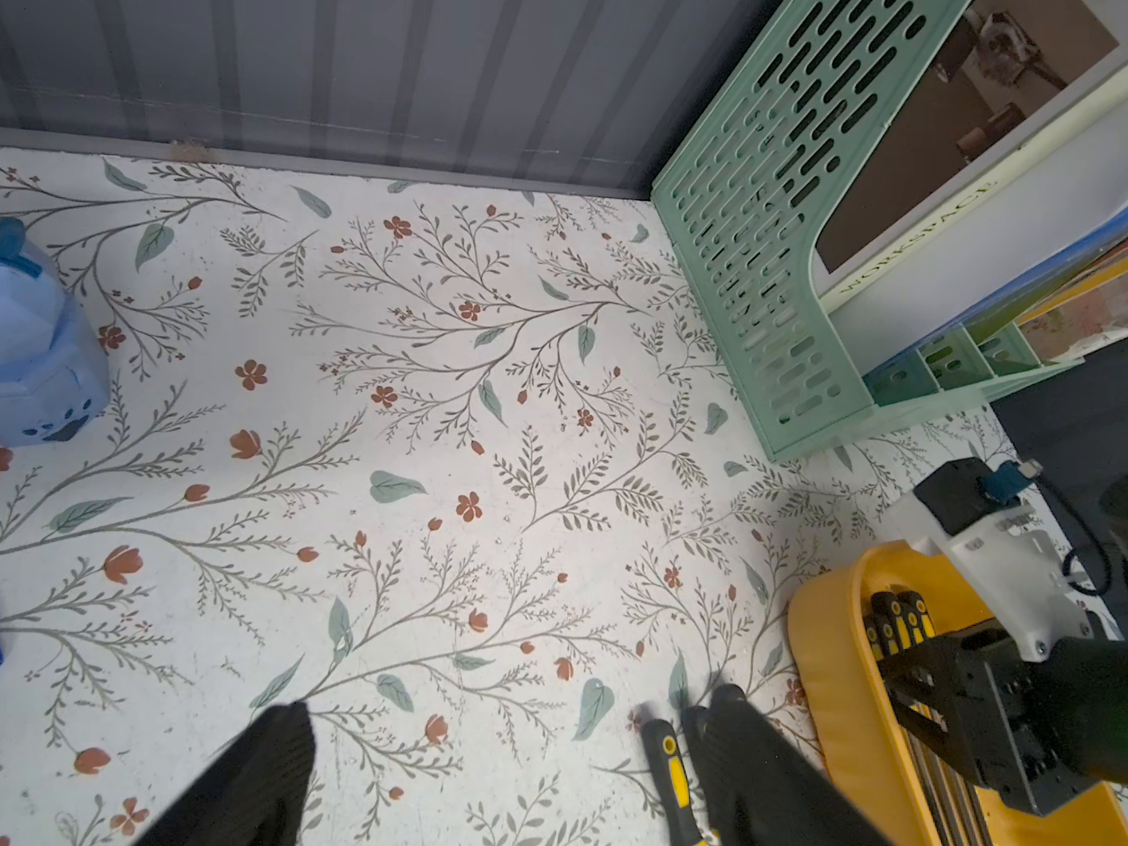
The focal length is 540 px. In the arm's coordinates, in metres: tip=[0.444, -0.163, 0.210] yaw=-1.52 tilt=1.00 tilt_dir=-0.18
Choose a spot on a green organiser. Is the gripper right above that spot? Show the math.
Green organiser: at (754, 181)
Going straight down, the gripper lands at: (365, 730)
Gap right in the image ≈ 0.227 m
Gap up in the image ≈ 0.329 m
Image right, in the arm's axes = (cos(yaw), sin(yaw)) = (cos(-1.52), sin(-1.52)) = (0.051, -0.999)
Image up, in the arm's axes = (-sin(yaw), cos(yaw)) = (0.999, 0.051)
Move = gap right · image right + gap up · image up = 0.227 · (0.051, -0.999) + 0.329 · (0.999, 0.051) = (0.340, -0.210) m
New position = tip + move = (0.444, -0.163) + (0.340, -0.210) = (0.784, -0.373) m
Distance to move = √(0.340² + (-0.210)²) = 0.400 m
Lined up (within 0.02 m)? 0.400 ≥ 0.02, so no
